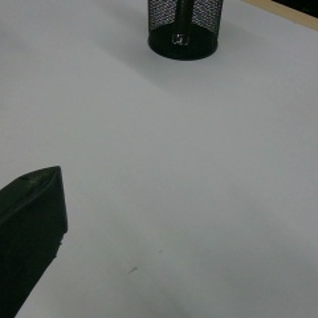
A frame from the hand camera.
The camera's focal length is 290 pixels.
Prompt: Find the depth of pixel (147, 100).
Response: 27.2 cm

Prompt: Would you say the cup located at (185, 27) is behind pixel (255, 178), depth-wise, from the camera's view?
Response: Yes

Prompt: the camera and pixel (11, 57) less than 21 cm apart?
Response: No

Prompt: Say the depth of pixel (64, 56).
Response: 32.3 cm

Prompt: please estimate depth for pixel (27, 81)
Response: 29.1 cm

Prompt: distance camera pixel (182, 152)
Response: 22.7 cm

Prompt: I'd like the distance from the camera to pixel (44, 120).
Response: 25.3 cm

